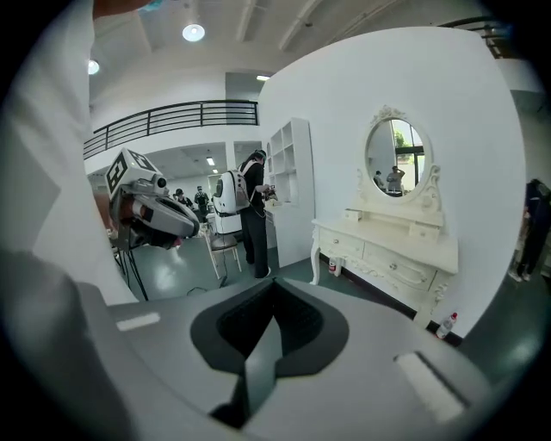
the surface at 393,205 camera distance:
0.80 m
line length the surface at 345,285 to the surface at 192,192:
5.17 m
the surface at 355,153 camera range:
0.99 m
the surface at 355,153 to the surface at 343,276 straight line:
1.43 m
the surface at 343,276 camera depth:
1.48 m
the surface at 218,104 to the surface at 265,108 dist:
1.33 m
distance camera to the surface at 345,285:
1.34 m
